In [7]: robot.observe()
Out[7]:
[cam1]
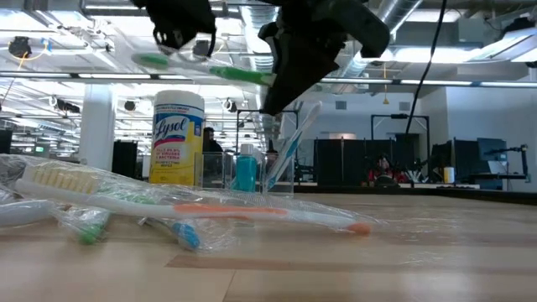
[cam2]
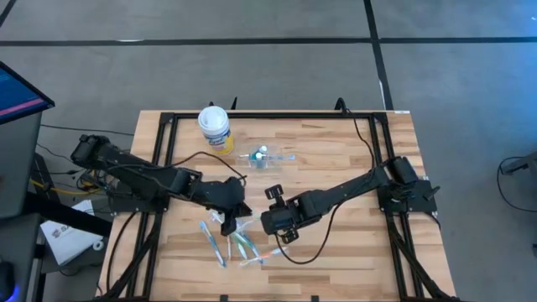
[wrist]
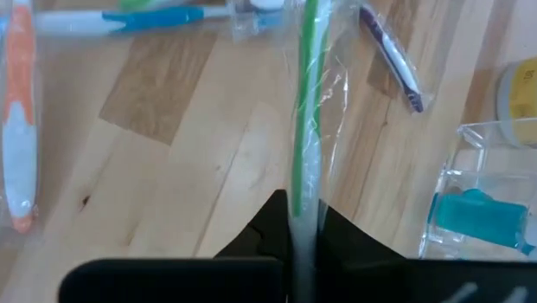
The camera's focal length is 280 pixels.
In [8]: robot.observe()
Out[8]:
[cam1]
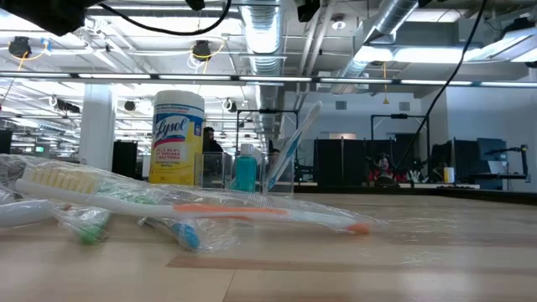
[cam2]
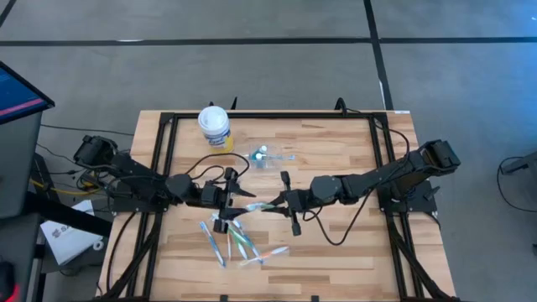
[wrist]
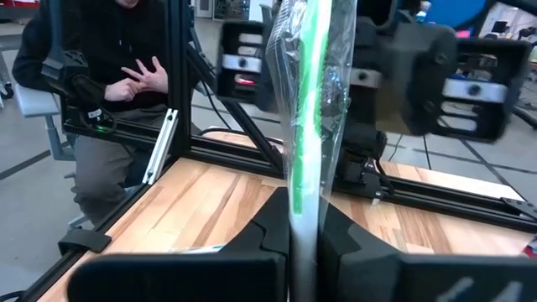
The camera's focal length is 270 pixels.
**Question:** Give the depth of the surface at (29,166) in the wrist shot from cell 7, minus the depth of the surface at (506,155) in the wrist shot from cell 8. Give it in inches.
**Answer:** -111.4in

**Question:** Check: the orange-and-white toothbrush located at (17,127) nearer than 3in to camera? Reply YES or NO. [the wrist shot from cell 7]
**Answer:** NO

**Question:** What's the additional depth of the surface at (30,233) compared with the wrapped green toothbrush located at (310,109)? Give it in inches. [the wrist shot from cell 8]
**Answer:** approx. 49.0in

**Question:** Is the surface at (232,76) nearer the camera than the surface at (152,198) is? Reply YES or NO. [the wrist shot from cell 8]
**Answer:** YES

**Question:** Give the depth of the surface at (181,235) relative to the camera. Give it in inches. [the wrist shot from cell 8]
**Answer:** approx. 16.0in

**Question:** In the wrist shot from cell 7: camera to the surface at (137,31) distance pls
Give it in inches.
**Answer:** approx. 7.0in

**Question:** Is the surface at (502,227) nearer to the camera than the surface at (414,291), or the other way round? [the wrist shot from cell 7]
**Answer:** the surface at (414,291)

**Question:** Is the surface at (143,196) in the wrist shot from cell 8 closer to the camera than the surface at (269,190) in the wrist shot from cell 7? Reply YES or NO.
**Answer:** NO

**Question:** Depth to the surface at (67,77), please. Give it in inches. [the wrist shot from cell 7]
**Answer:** approx. 6.4in

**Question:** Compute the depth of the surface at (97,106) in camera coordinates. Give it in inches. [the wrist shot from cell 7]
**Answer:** approx. 6.7in

